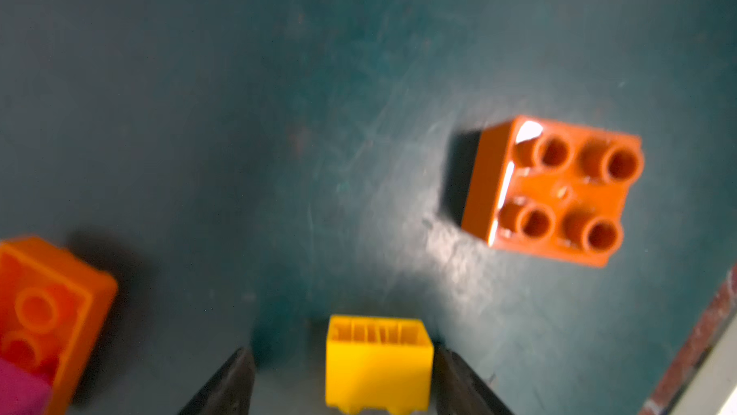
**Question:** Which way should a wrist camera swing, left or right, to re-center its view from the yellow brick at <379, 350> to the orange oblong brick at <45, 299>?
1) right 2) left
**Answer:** 2)

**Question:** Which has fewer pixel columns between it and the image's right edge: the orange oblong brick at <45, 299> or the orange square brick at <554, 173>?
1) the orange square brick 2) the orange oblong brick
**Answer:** 1)

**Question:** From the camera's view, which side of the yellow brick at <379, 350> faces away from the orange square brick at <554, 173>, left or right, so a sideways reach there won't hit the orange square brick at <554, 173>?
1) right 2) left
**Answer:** 2)

